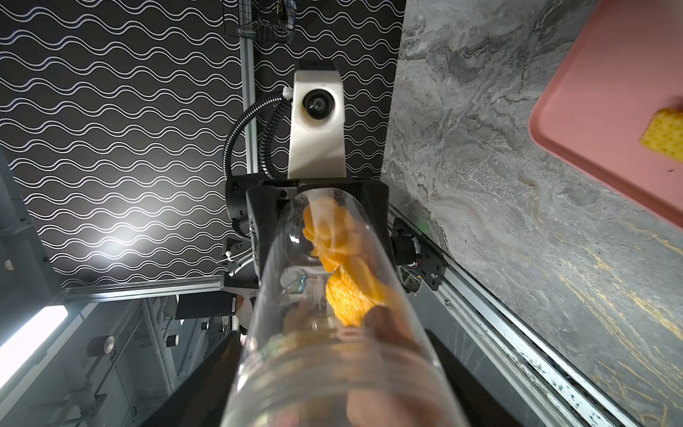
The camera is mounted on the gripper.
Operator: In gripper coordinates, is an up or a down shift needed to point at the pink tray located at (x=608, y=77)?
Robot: up
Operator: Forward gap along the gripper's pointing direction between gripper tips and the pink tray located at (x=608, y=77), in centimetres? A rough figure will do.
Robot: around 21 centimetres
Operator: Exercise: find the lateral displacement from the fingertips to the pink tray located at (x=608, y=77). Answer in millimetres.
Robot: 276 millimetres to the right
